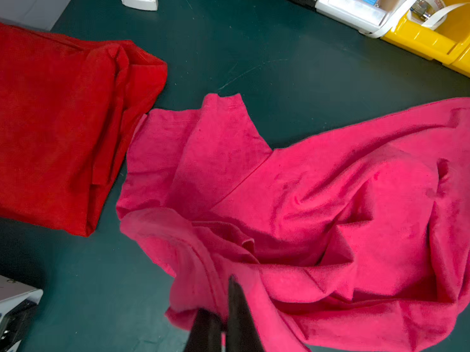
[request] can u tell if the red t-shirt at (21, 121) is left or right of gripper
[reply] Left
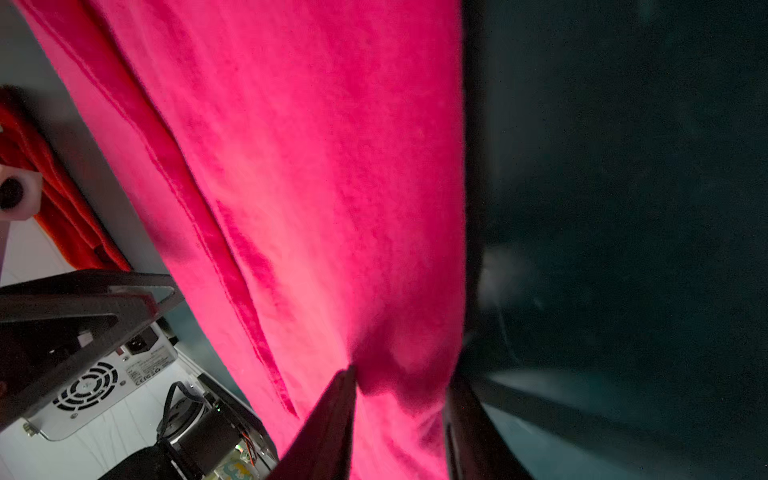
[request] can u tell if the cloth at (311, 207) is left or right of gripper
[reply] Left
